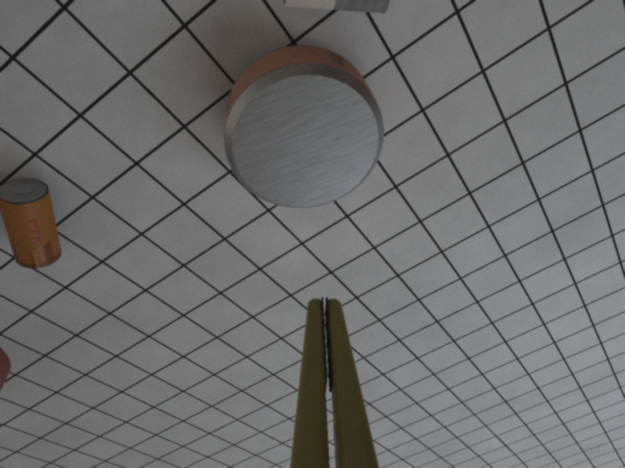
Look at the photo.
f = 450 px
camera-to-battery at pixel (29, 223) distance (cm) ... 25.8
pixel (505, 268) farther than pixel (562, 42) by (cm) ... 11.7
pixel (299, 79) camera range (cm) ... 21.3
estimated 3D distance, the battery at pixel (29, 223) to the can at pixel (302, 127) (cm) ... 16.6
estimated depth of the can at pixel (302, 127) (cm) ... 22.9
